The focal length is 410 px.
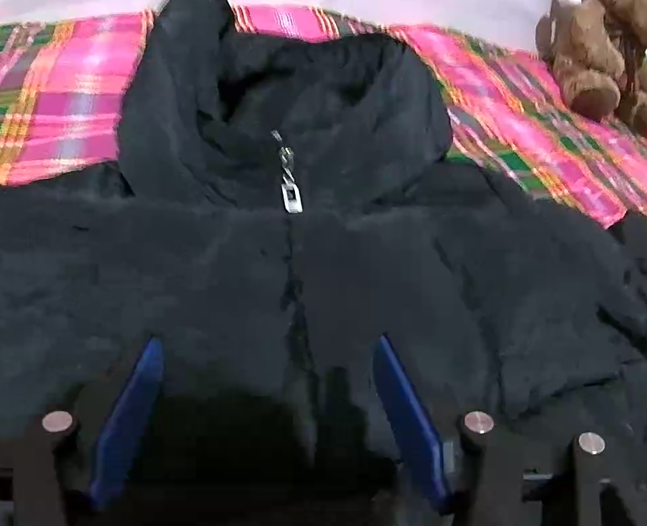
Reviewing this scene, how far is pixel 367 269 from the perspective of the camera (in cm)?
20.3

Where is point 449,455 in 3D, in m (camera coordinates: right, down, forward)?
(0.025, 0.037, 0.072)

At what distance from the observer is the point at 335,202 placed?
26.0 cm

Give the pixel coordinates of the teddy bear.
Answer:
(614, 45)

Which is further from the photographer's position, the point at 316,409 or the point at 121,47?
the point at 121,47

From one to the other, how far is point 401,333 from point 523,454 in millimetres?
113

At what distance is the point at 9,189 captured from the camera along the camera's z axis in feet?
0.543

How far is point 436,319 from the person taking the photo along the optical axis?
19.4 cm

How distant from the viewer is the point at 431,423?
80mm

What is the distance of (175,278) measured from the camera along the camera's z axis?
0.169m

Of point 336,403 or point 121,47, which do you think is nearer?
point 336,403

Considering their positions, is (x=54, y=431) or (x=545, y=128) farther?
(x=545, y=128)

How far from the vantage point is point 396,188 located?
0.891ft

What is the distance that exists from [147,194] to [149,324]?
0.346 ft

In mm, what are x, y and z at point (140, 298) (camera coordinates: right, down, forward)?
(-75, 16, 159)

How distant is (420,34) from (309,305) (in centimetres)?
64.8

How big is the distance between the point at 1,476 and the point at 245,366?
106 millimetres

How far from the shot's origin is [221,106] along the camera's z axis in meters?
0.262
